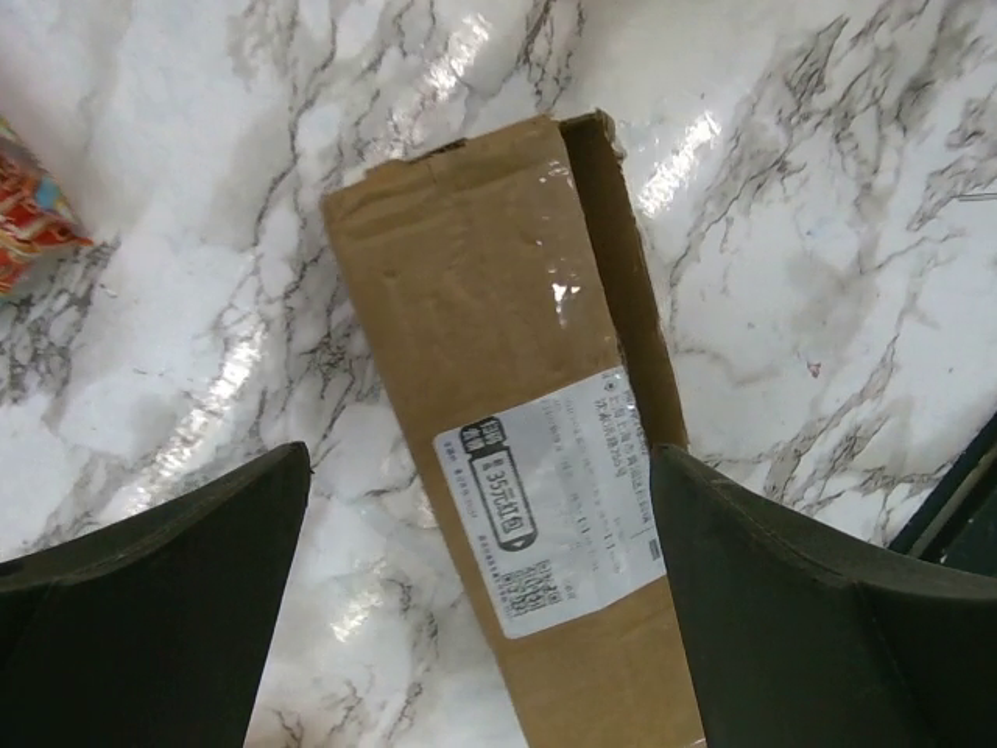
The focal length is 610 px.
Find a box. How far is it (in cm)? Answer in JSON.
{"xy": [489, 253], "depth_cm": 17.1}
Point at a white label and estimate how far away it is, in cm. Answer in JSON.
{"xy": [546, 474], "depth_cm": 18.9}
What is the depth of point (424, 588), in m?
0.270
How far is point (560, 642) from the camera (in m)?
0.204
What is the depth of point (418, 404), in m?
0.176
